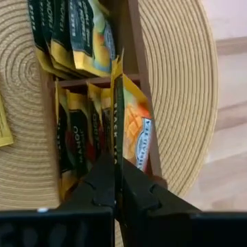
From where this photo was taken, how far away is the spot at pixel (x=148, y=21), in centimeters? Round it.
It's roughly 23 cm from the lens.

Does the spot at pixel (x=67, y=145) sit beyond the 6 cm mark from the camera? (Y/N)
Y

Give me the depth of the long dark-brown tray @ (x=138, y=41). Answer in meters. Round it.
I'd say 0.17 m.

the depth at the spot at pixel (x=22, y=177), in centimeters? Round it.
18 cm from the camera.

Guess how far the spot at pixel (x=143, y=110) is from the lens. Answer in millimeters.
Estimated at 160 mm.

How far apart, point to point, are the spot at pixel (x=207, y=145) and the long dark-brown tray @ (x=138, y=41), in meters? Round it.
~0.14 m

